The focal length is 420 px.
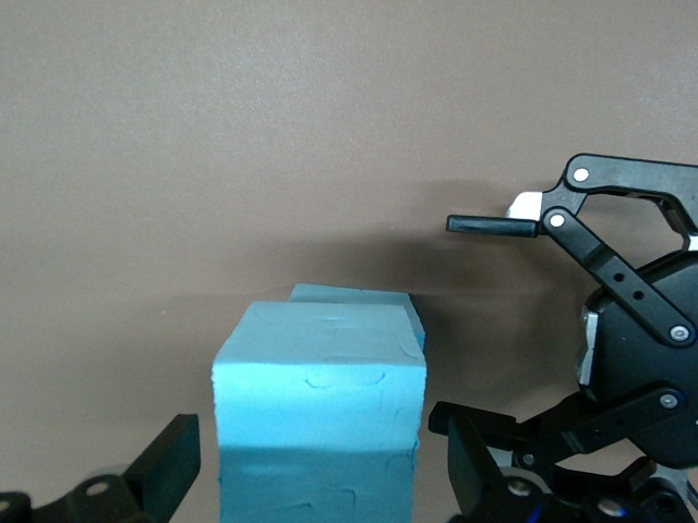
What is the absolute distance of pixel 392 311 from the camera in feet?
0.58

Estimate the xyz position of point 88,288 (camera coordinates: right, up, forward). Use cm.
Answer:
(-14.7, -1.2, 23.4)

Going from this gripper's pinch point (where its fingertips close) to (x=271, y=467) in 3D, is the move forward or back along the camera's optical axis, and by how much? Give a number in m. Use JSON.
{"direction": "back", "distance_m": 0.037}

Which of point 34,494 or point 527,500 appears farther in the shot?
point 34,494

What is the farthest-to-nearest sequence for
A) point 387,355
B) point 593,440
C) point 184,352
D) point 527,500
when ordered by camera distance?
point 184,352
point 593,440
point 387,355
point 527,500

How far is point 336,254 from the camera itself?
0.23 m

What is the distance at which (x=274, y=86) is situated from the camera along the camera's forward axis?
0.21 meters

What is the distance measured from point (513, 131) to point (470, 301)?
0.305ft

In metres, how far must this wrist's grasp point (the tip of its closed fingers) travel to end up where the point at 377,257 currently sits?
0.10

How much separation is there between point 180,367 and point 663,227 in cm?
28.2

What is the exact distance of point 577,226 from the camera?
0.16 metres

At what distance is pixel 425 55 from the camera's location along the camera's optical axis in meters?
0.21

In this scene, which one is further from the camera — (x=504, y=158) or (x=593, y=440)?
(x=504, y=158)

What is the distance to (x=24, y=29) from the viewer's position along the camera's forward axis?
8.11 inches

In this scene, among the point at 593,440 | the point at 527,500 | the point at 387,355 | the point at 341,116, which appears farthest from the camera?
the point at 341,116

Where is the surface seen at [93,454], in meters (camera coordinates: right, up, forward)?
(-0.159, -0.116, 0.257)

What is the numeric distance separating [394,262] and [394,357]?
0.11 meters

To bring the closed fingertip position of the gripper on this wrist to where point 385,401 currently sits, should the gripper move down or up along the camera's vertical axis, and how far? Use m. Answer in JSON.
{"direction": "up", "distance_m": 0.023}

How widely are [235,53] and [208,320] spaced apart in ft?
0.47

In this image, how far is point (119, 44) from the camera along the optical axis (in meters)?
0.21

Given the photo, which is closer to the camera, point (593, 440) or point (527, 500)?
point (527, 500)

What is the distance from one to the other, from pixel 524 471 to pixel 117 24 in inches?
10.94

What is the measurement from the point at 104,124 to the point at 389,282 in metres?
0.17

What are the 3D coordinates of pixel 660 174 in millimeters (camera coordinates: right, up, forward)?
(108, 32, 146)

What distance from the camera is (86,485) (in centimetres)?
10.3

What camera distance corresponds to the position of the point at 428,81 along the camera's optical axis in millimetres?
212

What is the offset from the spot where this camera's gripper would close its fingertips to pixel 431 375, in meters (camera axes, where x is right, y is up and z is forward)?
(0.056, -0.001, 0.082)
